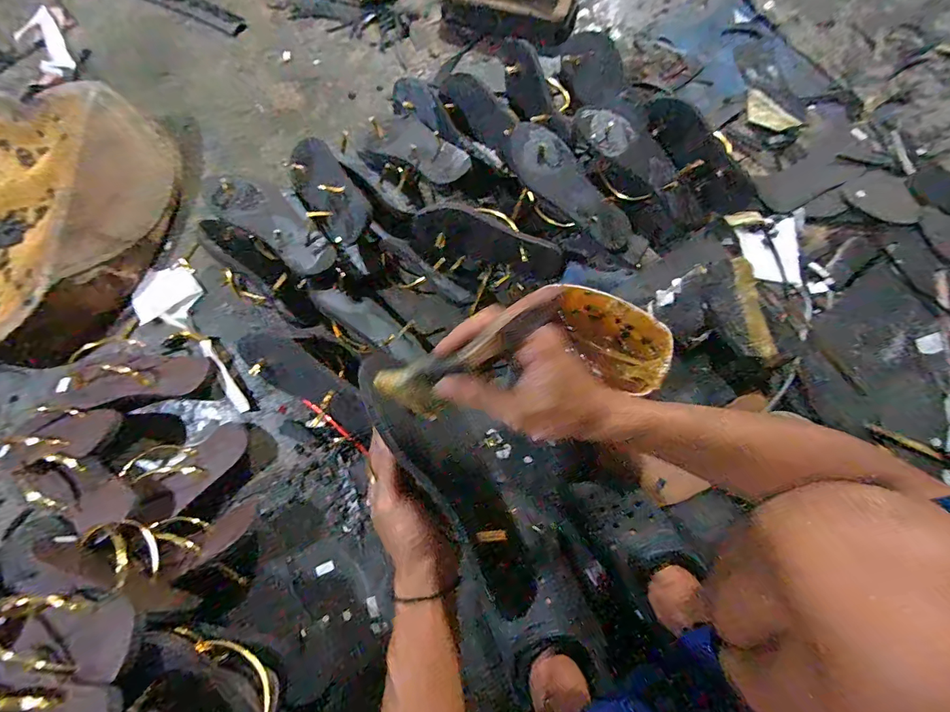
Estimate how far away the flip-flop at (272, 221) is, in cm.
61.9
